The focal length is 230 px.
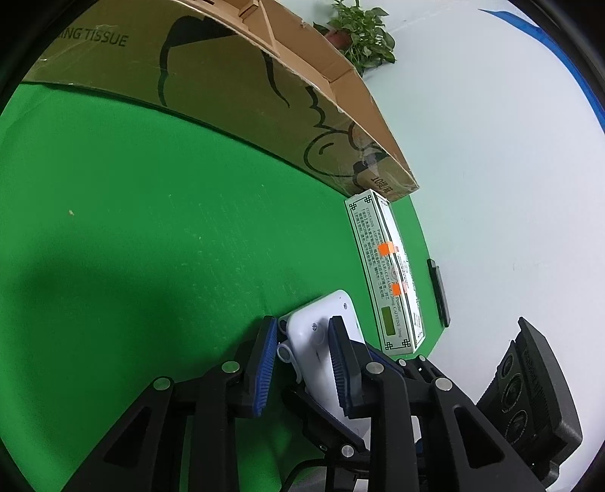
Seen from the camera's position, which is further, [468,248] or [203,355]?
[468,248]

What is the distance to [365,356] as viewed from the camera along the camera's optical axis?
0.286ft

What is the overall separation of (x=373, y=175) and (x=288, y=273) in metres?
0.147

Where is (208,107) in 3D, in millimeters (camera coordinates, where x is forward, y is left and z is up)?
(117, 60, 99)

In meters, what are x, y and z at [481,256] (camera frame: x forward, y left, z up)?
(0.524, -0.516, 0.016)

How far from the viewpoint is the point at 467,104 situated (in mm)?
518

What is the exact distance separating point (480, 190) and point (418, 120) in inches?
13.63

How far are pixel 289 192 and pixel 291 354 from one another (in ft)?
0.408

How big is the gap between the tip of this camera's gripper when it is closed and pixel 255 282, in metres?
0.035

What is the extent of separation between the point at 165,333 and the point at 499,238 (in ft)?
2.463

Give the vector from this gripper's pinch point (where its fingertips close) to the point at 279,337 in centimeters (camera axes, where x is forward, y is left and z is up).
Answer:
(-0.5, 1.2, -0.8)

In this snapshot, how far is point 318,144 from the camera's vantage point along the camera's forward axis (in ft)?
0.566

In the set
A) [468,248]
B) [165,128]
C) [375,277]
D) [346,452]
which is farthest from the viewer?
[468,248]

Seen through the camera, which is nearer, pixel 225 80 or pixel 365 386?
pixel 365 386

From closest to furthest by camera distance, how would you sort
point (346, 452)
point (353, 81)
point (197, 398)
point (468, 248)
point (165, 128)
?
1. point (197, 398)
2. point (346, 452)
3. point (165, 128)
4. point (353, 81)
5. point (468, 248)

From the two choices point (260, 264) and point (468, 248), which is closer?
point (260, 264)

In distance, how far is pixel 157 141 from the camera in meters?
0.104

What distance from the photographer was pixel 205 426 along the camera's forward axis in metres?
0.047

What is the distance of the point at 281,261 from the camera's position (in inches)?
6.12

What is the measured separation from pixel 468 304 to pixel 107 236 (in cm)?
74.5

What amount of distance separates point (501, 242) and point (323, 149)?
2.076 feet

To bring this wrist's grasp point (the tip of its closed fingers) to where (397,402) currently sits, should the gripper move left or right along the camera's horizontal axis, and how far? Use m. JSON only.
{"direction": "right", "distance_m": 0.028}

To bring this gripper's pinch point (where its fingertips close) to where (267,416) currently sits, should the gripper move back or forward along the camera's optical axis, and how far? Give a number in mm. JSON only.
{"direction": "back", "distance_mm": 20}

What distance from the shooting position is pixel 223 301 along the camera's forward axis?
11.5 cm

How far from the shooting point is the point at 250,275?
13.3 cm

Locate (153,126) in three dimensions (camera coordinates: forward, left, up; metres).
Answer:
(0.103, 0.091, 0.083)

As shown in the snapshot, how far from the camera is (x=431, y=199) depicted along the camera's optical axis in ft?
2.086
